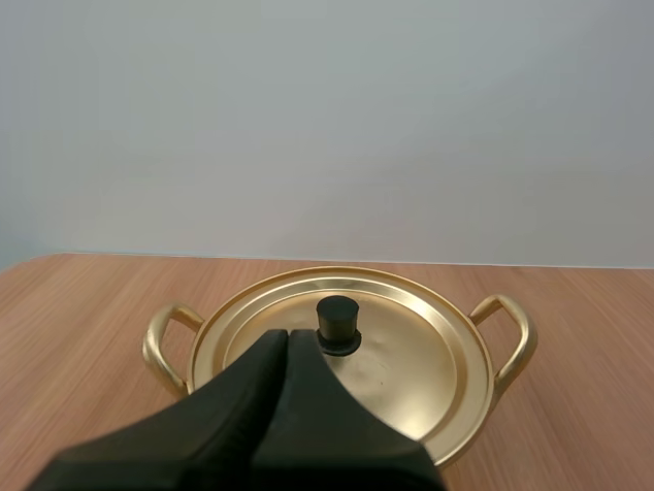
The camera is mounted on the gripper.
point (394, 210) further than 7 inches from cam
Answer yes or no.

Yes

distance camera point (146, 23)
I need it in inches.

The distance from the camera to point (146, 23) is 13.2 inches.

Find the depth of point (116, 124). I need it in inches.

Along the camera's viewing axis, point (116, 124) is 15.0 inches out.

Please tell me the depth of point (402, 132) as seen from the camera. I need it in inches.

Along the camera's viewing axis, point (402, 132) is 14.8 inches out.

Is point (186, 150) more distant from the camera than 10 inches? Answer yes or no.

Yes

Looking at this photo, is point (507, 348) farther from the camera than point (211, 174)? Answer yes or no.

No

